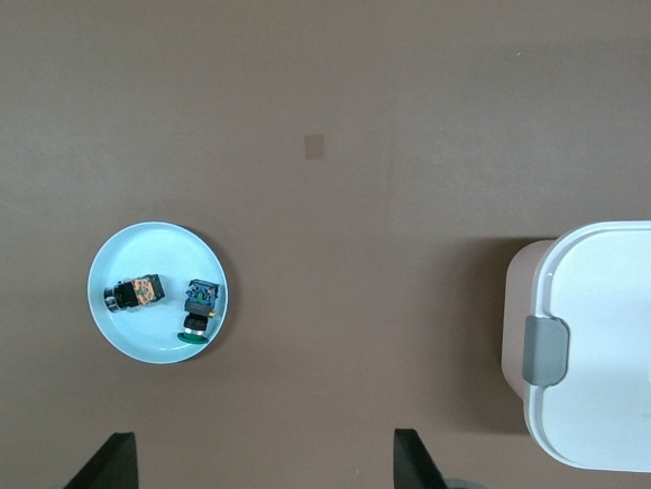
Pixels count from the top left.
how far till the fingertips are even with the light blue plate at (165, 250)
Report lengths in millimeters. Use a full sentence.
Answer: Only counting the approach direction, the light blue plate at (165, 250) is forward of the fingertip plane by 410 millimeters.
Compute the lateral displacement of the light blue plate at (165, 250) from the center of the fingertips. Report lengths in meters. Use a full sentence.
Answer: Lining my fingers up with the light blue plate at (165, 250) takes a sideways move of 0.160 meters left.
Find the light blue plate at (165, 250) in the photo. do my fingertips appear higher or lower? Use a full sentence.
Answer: The fingertips are lower in the photo.
